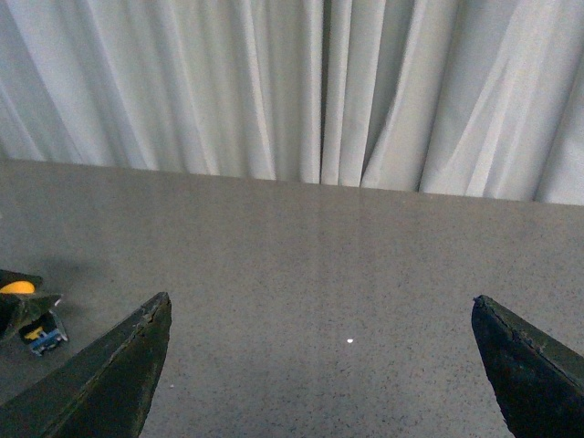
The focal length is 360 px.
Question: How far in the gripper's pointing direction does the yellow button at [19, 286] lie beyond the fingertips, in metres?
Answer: 0.19 m.

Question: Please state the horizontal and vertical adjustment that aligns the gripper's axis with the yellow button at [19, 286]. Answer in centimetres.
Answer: 27 cm left and 16 cm down.

